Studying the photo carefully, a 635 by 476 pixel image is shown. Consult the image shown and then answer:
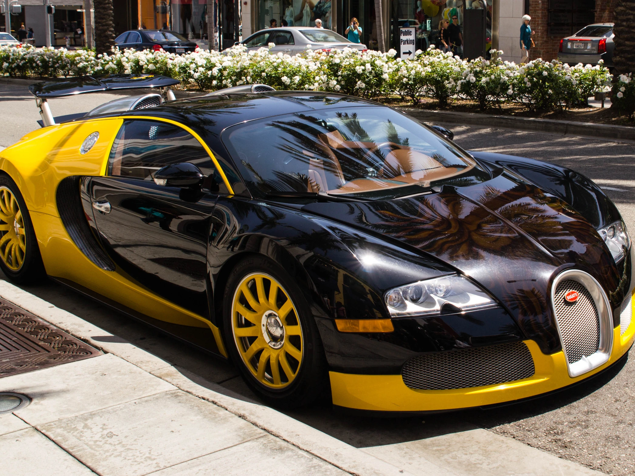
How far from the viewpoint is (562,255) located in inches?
129

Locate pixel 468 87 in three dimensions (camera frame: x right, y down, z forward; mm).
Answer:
(2817, -2800, 14072)

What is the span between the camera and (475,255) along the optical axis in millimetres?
3190

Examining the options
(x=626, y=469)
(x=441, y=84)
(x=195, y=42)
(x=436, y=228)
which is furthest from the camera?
(x=195, y=42)

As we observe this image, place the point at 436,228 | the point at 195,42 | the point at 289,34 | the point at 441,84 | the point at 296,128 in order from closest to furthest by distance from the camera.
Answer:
the point at 436,228 < the point at 296,128 < the point at 441,84 < the point at 289,34 < the point at 195,42

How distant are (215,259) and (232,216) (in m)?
0.22

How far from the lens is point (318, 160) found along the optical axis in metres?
3.93

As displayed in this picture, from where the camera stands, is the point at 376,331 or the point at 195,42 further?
the point at 195,42

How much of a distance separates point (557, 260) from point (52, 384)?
2.40m

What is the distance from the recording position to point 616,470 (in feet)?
9.36

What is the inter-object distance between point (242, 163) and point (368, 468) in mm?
1716

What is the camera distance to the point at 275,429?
313cm

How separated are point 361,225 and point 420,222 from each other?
0.89ft

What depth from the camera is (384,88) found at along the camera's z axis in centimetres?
1573

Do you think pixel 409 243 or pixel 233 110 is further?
pixel 233 110

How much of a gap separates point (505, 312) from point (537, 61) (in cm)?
1162

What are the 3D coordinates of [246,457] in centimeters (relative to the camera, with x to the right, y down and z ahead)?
(-27, 83, 286)

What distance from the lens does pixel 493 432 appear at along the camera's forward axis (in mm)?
3172

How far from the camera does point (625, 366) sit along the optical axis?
375 cm

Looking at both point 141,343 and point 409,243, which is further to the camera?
point 141,343

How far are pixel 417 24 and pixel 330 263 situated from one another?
27.9m

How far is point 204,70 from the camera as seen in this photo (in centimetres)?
1879

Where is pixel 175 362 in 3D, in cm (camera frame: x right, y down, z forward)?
(-76, 67, 407)
